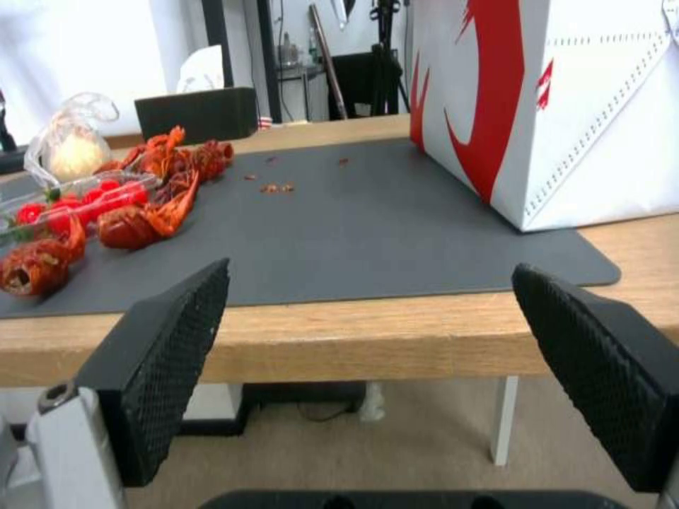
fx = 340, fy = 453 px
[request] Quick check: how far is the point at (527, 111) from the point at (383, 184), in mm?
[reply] Roughly 172 mm in a straight line.
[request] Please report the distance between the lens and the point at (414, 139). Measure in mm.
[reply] Maybe 481 mm.
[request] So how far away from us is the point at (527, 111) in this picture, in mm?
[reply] Approximately 235 mm.
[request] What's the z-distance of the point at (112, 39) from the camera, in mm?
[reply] That's 757 mm.
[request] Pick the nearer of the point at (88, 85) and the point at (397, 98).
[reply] That would be the point at (88, 85).
